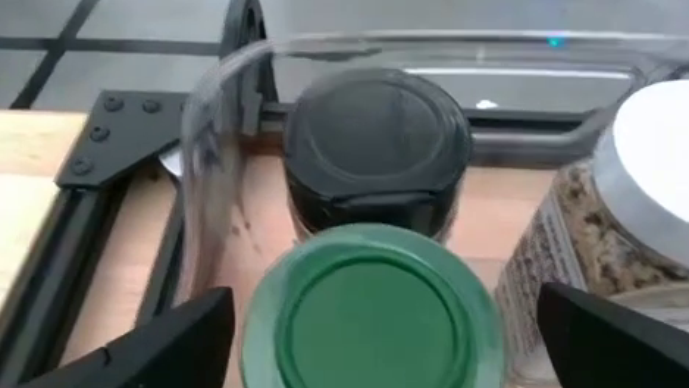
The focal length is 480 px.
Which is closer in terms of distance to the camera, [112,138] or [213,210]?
[213,210]

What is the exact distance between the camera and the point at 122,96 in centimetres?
24.4

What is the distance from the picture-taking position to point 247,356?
0.083m

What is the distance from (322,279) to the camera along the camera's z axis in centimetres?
8.6

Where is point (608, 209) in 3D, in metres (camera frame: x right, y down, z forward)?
(0.059, 0.003, 0.106)

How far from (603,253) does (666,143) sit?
1.10 inches

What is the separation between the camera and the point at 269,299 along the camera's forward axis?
8.7 centimetres

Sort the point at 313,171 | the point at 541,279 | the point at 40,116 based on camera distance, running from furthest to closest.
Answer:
1. the point at 40,116
2. the point at 541,279
3. the point at 313,171

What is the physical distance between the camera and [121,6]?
1.811m

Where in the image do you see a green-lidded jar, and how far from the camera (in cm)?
(372, 335), 8.0 cm

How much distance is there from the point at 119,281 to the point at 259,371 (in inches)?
5.98

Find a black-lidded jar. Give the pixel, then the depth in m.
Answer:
(378,140), 0.107 m

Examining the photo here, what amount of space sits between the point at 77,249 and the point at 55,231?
0.044 feet

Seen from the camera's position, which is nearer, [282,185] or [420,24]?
[282,185]

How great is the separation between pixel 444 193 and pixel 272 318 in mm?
46

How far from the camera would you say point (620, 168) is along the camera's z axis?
0.101 meters

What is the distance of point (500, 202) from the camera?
0.747 ft

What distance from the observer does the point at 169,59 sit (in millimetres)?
1619

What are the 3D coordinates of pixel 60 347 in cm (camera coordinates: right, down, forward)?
(-11.4, 6.2, 18.6)
